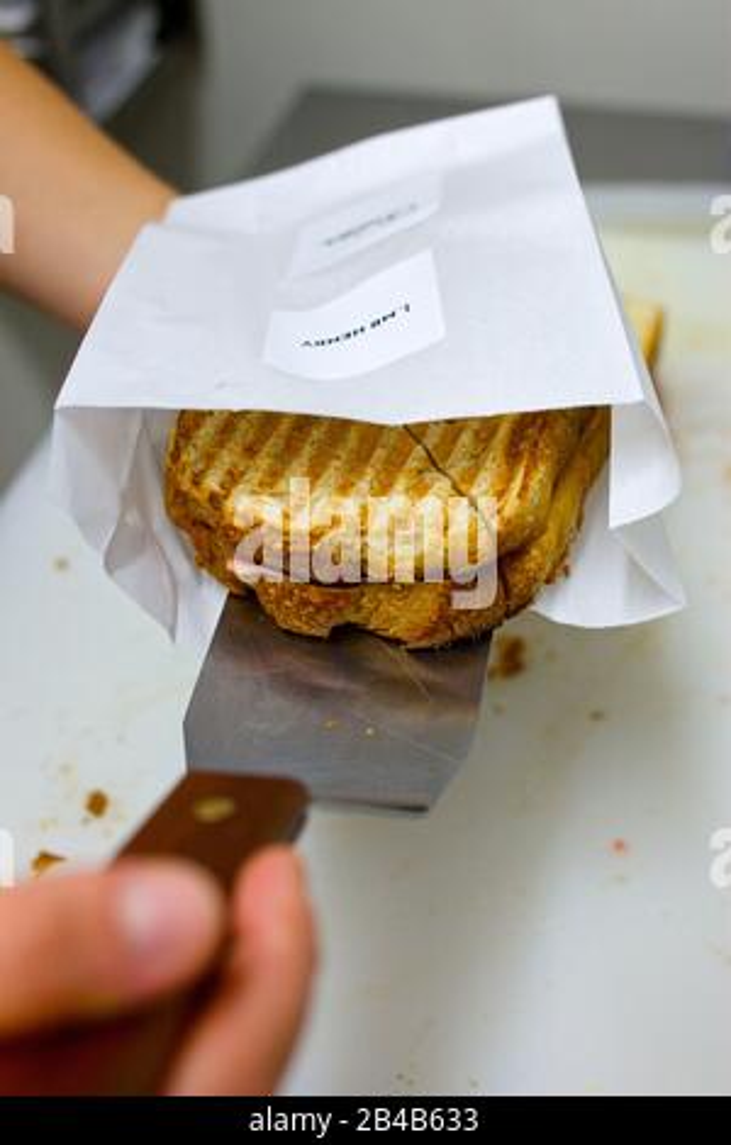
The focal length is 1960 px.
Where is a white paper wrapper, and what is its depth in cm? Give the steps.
Position in the image: (371, 344)
Opposite edges: (69, 378), (620, 320)
Span in pixels = √((620 − 69)² + (378 − 320)²) = 554 px
True span ≈ 15.3 cm
Depth = focal length × true span ÷ span in pixels = 1960 × 15.3 ÷ 554 = 54.1 cm
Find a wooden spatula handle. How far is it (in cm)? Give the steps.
Position in the image: (222, 819)
Opposite edges: (123, 851), (305, 802)
Span in pixels = √((305 − 123)² + (851 − 802)²) = 188 px
True span ≈ 4.0 cm
Depth = focal length × true span ÷ span in pixels = 1960 × 4.0 ÷ 188 = 41.7 cm
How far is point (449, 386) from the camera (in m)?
0.50
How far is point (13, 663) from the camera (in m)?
0.64
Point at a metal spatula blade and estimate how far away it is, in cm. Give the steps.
Position in the image: (335, 712)
Opposite edges: (193, 695), (473, 729)
Span in pixels = √((473 − 193)² + (729 − 695)²) = 282 px
True span ≈ 7.5 cm
Depth = focal length × true span ÷ span in pixels = 1960 × 7.5 ÷ 282 = 52.1 cm
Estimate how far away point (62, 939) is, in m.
0.37
